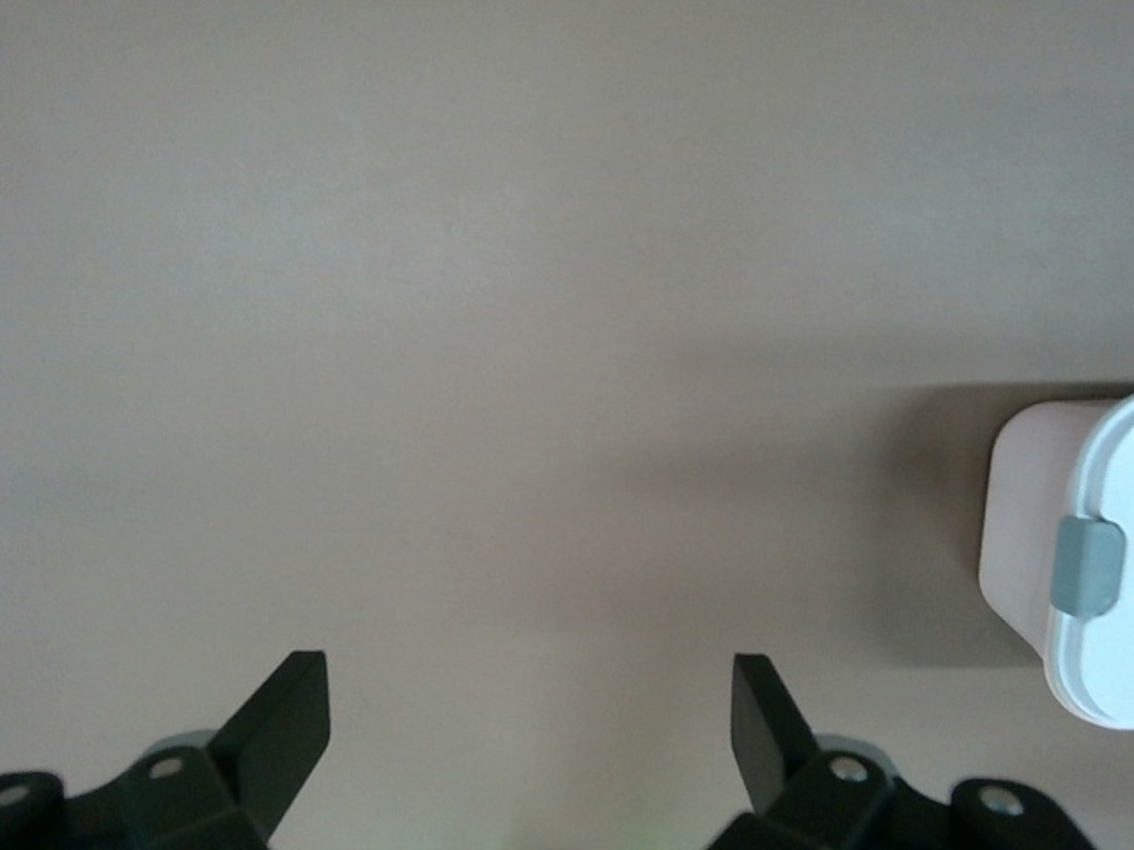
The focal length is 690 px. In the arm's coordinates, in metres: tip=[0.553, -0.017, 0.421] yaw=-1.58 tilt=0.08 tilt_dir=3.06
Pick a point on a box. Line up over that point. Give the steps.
Box: pixel (1090, 567)
Going straight down, the gripper lands at: (563, 423)
Offset right in the picture ≈ 0.338 m
Offset up in the picture ≈ -0.075 m
Picture right, in the arm's axes = (cos(yaw), sin(yaw)) = (cos(-1.58), sin(-1.58)) = (-0.009, -1.000)
Picture up, in the arm's axes = (-sin(yaw), cos(yaw)) = (1.000, -0.009)
Move = offset right × picture right + offset up × picture up = 0.338 × (-0.009, -1.000) + (-0.075) × (1.000, -0.009) = (-0.078, -0.337) m
Target = tip + move = (0.553, -0.017) + (-0.078, -0.337) = (0.475, -0.354) m
Length of the move = √((-0.078)² + (-0.337)²) = 0.346 m
Lined up before the move (within 0.02 m)? 0.346 ≥ 0.02, so no
